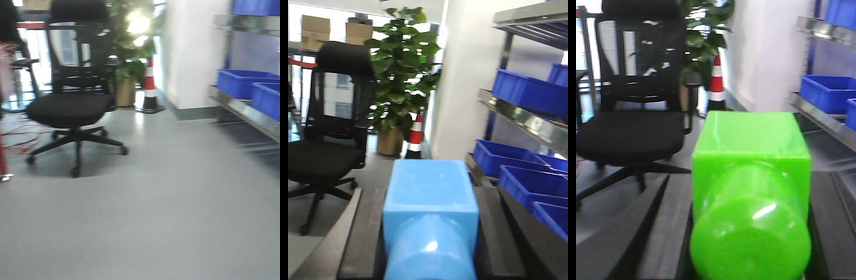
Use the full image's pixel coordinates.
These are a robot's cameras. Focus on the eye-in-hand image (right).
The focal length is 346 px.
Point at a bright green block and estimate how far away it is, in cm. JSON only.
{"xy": [751, 146], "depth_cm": 9.0}
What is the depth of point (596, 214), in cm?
164.3
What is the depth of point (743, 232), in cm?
7.6
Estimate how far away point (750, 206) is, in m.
0.08
